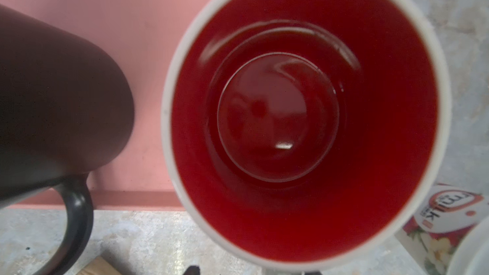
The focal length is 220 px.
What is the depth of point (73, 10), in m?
0.14
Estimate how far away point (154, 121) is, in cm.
14.6
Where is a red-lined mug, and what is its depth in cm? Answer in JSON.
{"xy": [307, 100], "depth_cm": 13.3}
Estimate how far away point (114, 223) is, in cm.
16.3
